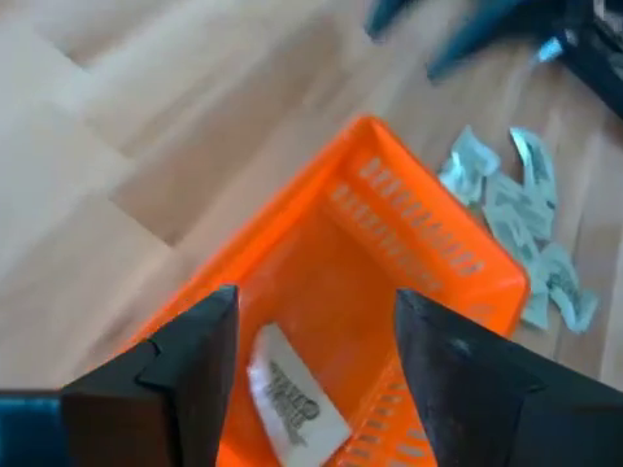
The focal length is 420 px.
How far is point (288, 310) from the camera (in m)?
0.205
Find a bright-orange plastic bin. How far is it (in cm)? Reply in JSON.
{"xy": [366, 232], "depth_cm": 22.8}
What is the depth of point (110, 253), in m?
0.184
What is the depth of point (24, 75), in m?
0.194
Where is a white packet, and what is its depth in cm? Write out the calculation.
Location: (305, 427)
Opposite edges: (261, 418), (315, 380)
Apparent span = sqrt((315 - 261)**2 + (418 - 380)**2) = 66 px
Actual span ~ 3.0 cm
Depth = focal length * actual span / apparent span = 420 * 3.0 / 66 = 19.1 cm
